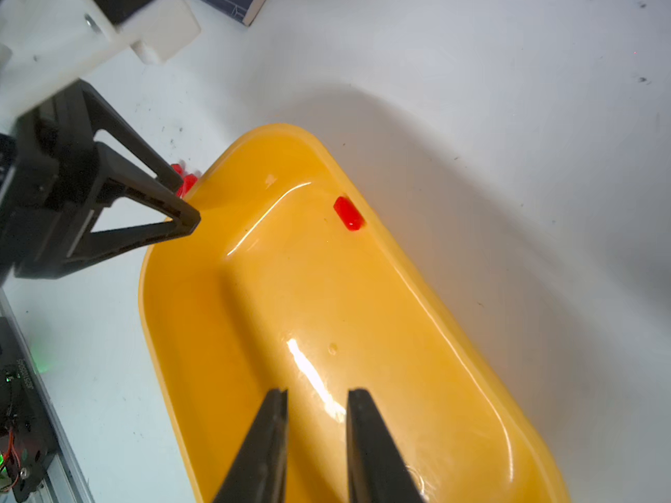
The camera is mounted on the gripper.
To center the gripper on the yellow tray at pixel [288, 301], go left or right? In the photo, the yellow tray at pixel [288, 301] is found to the left of the gripper.
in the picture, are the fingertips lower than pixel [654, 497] No.
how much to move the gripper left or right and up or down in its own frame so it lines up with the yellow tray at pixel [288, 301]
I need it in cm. To line the gripper up with the yellow tray at pixel [288, 301] in its own frame, it should move 1.6 cm left and 8.0 cm down.
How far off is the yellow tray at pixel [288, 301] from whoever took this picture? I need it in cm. Looking through the camera, the yellow tray at pixel [288, 301] is about 25.2 cm away.
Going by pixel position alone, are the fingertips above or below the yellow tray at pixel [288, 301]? In the image, the fingertips are below the yellow tray at pixel [288, 301].
